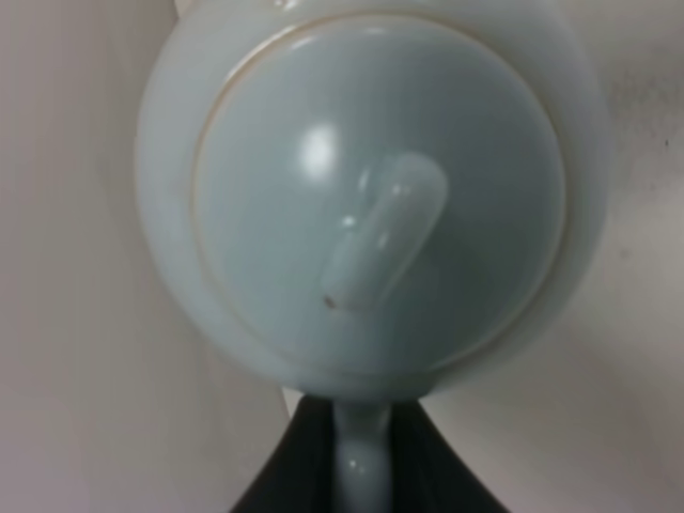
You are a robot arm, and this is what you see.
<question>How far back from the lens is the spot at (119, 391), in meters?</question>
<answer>0.290m.</answer>
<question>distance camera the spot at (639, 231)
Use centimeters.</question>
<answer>17.1cm.</answer>
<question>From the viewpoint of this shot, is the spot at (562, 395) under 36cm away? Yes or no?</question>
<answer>Yes.</answer>
